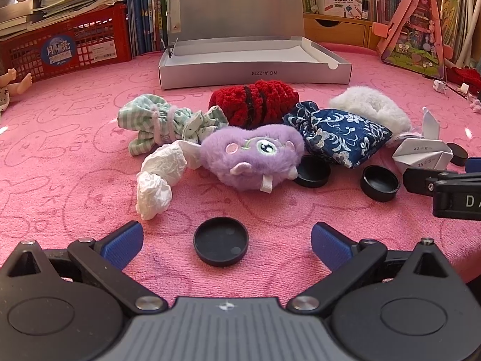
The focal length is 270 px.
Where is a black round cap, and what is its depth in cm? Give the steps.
Pixel: (221, 239)
Opposite edges: (193, 241), (247, 241)
Size in the image = 247 - 193 = 54 px
Physical size ≈ 3.3 cm
Depth = focal length × physical size / size in the image = 270 × 3.3 / 54 = 16.5 cm
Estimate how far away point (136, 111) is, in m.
0.205
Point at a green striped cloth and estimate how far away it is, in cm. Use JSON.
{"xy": [146, 113], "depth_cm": 21.0}
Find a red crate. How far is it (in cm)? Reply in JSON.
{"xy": [91, 39], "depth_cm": 51.2}
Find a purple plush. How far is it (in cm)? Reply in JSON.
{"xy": [260, 158], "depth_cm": 17.2}
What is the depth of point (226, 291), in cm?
13.2
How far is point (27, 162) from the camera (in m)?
0.232
